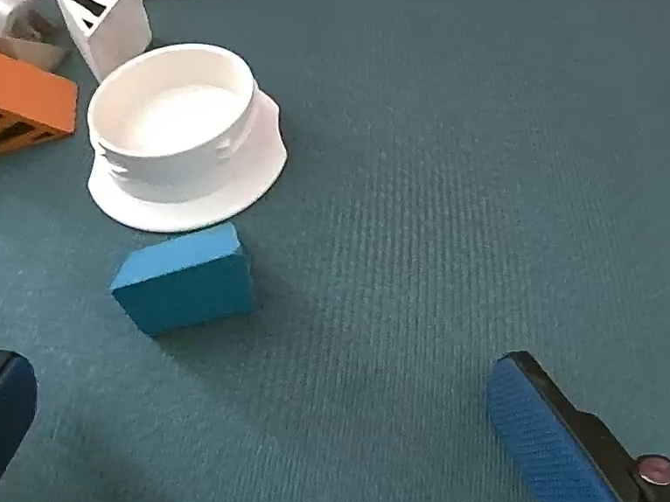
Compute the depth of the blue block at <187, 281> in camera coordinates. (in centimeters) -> 12.0 cm.
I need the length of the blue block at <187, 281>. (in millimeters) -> 32 mm.
